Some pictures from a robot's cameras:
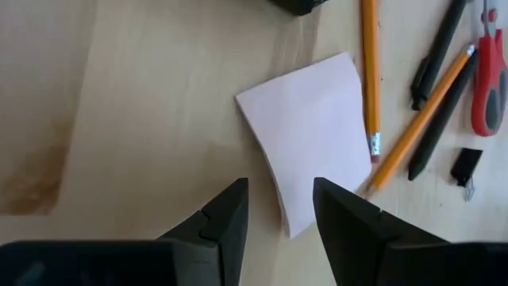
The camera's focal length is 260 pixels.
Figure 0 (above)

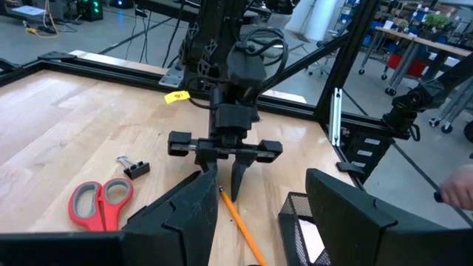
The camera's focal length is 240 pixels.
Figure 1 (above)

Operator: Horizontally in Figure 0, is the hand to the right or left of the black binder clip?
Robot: left
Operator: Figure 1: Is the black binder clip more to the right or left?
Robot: left
